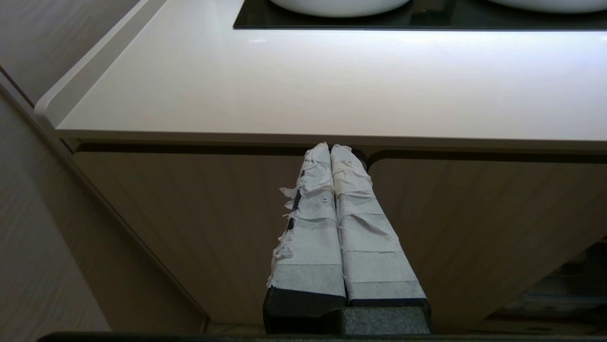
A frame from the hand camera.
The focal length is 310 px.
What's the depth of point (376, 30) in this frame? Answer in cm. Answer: 52.5 cm.
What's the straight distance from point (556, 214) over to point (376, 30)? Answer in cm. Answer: 41.2 cm.
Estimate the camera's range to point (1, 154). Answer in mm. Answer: 406 mm.
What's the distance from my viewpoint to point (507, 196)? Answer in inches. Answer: 17.7 in.
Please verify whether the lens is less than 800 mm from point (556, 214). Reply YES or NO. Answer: YES.
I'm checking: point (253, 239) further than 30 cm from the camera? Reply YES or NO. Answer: YES.
